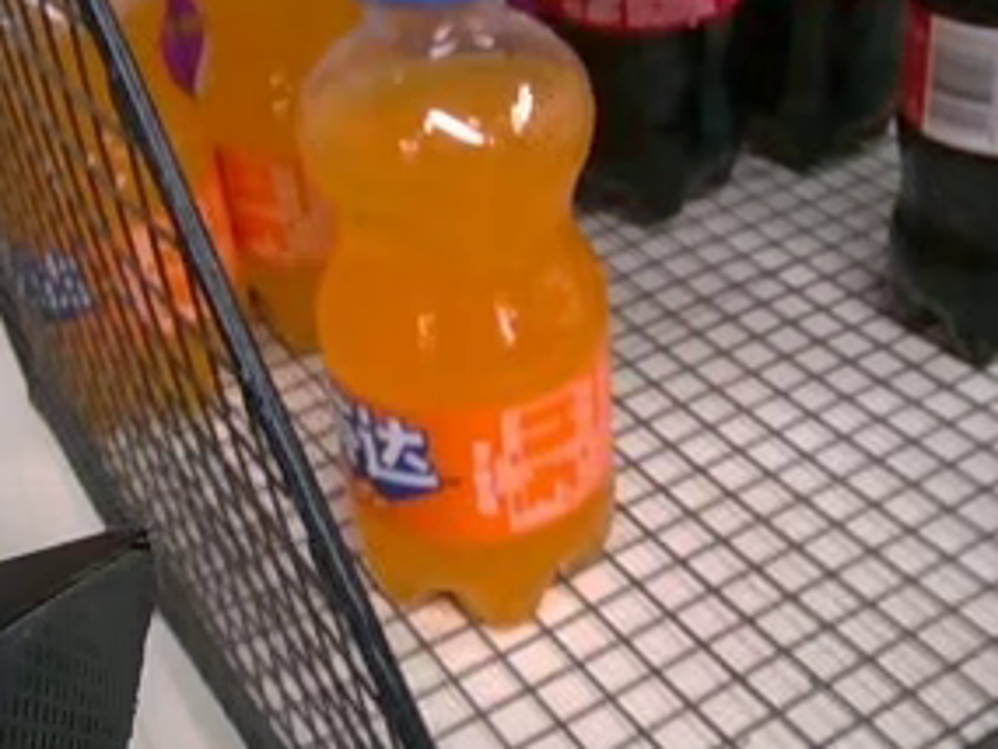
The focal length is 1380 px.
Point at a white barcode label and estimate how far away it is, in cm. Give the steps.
Pixel: (975, 61)
Edges: (962, 149), (976, 30)
Apparent size = sqrt((976 - 962)^2 + (149 - 30)^2) = 120 px
Real size: about 2.8 cm
Distance = focal length * real size / apparent size = 1380 * 2.8 / 120 = 32.2 cm
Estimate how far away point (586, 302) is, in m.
0.28
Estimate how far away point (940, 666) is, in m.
0.29
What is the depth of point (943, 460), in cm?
34.4
